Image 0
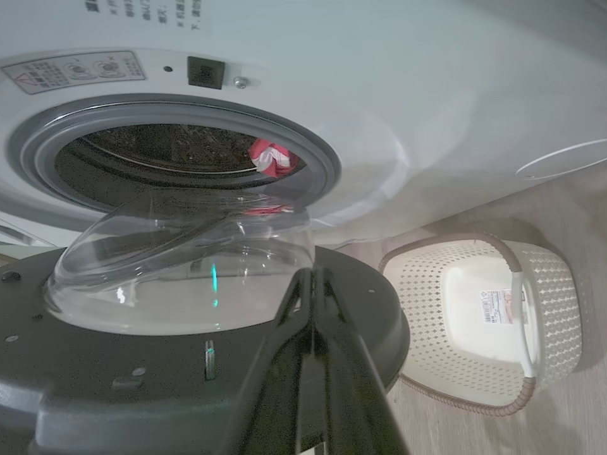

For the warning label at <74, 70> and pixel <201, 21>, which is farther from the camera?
warning label at <74, 70>
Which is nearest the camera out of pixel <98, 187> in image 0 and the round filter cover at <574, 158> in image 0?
round filter cover at <574, 158> in image 0
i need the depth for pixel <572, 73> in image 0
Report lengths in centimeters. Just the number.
22.0
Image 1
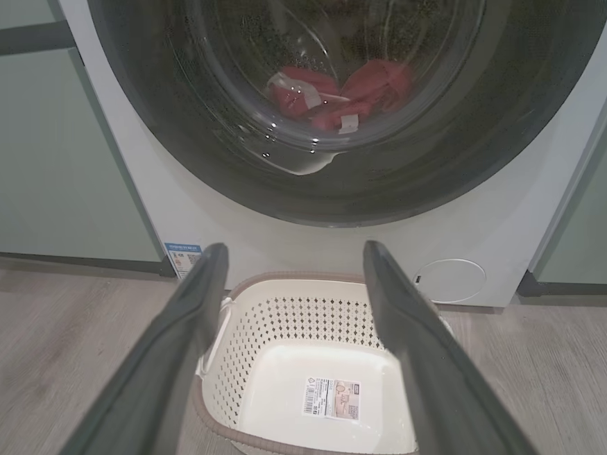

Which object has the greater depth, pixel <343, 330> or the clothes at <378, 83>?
pixel <343, 330>
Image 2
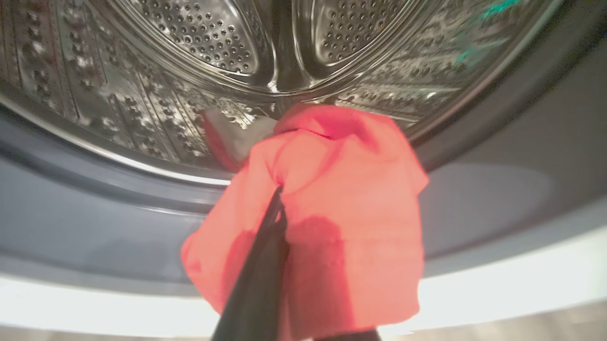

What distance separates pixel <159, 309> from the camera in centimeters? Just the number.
19.9
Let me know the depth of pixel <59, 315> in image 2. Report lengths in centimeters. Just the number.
17.4
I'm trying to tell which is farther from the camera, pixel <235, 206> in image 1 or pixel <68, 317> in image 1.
pixel <68, 317> in image 1
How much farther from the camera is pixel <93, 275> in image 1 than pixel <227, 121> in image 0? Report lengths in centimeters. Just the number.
54.2
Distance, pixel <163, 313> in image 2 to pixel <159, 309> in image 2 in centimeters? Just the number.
0.6
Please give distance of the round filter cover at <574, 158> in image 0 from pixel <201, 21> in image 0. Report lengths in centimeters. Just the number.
43.0
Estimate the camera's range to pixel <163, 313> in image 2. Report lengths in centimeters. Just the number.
20.0
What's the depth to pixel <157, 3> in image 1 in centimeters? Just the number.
35.9
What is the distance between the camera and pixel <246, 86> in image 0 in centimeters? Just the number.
24.3
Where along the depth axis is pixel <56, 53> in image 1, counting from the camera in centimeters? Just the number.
44.8
